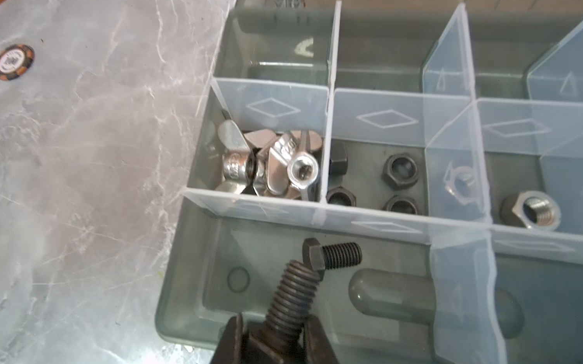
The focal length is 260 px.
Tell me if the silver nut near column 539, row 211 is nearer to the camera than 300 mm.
Yes
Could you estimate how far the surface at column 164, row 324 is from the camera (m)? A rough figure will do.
0.13
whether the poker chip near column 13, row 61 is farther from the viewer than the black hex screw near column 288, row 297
Yes
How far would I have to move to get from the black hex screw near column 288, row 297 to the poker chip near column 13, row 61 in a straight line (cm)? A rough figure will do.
34
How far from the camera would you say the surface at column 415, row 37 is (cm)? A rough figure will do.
18
